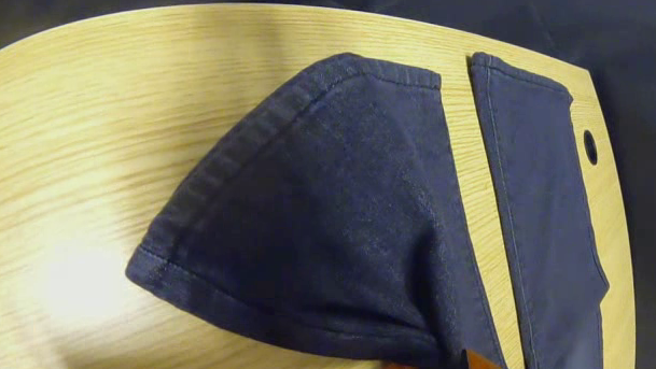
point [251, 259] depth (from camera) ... 13 cm
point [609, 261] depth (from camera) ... 39 cm
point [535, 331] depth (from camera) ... 22 cm
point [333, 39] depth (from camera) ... 18 cm
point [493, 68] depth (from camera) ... 26 cm
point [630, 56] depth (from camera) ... 41 cm
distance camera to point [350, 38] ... 19 cm
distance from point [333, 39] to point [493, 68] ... 16 cm
